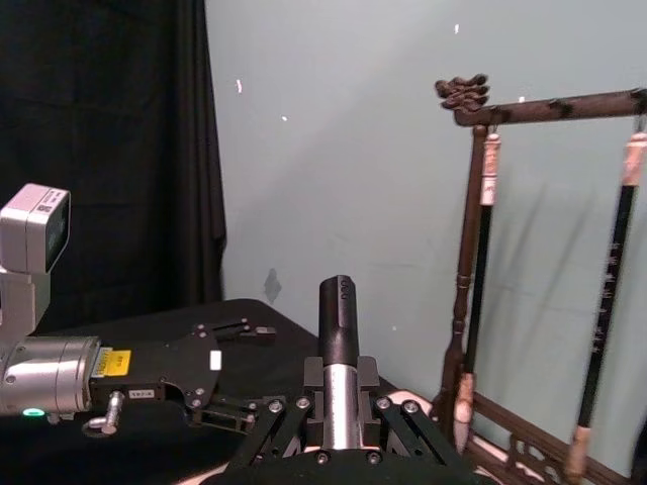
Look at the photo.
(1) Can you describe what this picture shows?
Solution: A gripper in the foreground is at a black and silver cylinder, with another robot arm on the left and a carved wooden stand with hanging dark rods on the right.
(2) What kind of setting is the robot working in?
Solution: It is indoors at a table covered in black cloth, beside a pale wall.
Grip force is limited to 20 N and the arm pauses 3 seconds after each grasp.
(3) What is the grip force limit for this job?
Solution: The grip force limit is 20 N.
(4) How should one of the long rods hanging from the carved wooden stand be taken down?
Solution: Grip its shaft gently and unhook its loop.
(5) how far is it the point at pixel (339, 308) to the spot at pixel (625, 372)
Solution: It's about 29.6 centimetres.
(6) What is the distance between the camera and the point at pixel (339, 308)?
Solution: It's roughly 17.1 centimetres from the lens.
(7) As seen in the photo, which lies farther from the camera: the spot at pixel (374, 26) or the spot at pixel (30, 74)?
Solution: Probably the spot at pixel (30, 74).
